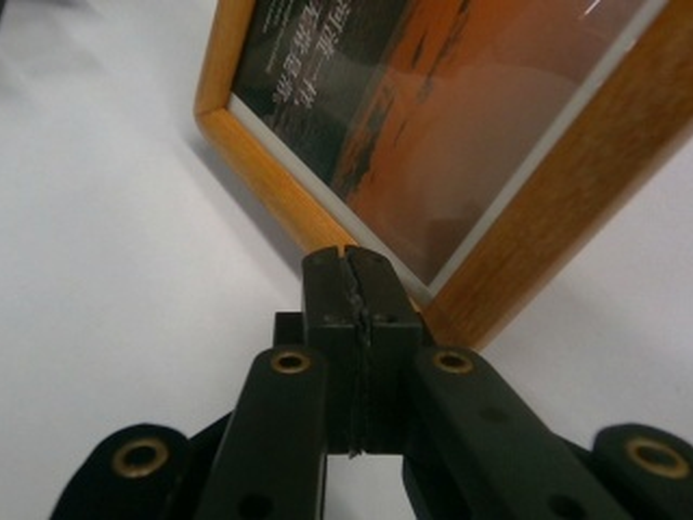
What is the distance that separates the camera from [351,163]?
0.127m

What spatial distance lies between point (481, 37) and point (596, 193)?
0.040 metres

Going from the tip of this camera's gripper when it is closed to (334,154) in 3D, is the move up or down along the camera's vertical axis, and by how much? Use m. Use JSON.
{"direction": "up", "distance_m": 0.036}

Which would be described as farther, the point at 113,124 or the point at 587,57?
the point at 113,124

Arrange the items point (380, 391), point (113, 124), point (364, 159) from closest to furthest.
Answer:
point (380, 391) → point (364, 159) → point (113, 124)

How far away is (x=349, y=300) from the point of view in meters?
0.082

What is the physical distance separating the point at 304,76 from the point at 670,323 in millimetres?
126

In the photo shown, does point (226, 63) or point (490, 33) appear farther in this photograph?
point (226, 63)

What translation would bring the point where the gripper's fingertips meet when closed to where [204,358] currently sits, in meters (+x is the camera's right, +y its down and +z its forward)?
(-0.037, 0.021, 0.014)

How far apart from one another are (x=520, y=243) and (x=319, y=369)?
51 millimetres

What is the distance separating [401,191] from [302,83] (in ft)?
0.151

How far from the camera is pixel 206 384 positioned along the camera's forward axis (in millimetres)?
123

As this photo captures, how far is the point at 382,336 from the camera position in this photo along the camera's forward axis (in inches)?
2.89

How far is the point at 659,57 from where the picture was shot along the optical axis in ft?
0.247

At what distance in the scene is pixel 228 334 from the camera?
13.1 centimetres

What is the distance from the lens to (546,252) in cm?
9.2

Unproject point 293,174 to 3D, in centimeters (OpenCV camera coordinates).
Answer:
(-1.6, -2.6, 14.2)

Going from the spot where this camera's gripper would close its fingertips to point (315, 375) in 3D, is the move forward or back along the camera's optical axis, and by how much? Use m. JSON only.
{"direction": "back", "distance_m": 0.047}

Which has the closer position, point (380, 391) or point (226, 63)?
point (380, 391)

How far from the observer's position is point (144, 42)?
20.4 cm

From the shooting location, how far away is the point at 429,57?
0.351 ft

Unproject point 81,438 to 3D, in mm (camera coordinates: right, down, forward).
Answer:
(-67, 45, 113)

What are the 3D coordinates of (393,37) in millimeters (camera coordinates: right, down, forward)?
(11, -53, 113)

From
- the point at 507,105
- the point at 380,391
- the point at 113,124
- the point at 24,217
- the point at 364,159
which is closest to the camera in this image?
the point at 380,391

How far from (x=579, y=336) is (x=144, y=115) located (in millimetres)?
169

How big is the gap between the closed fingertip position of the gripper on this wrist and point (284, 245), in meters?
0.042

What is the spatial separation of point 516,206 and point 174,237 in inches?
4.07
